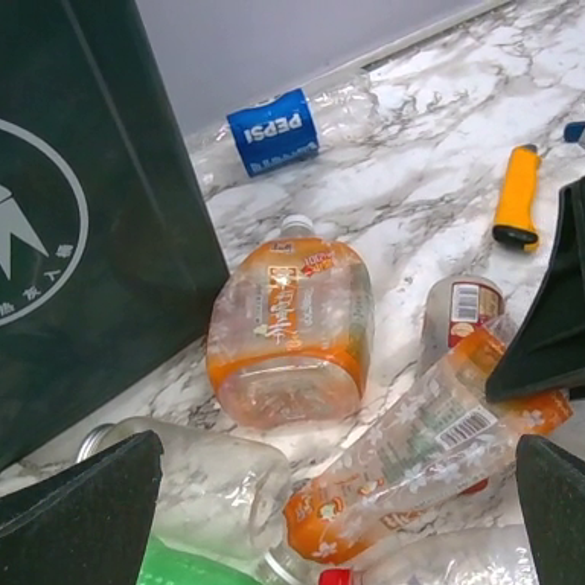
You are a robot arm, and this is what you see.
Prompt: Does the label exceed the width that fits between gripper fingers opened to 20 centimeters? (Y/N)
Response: N.

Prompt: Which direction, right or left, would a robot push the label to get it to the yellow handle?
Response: right

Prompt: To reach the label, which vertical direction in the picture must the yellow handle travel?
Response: up

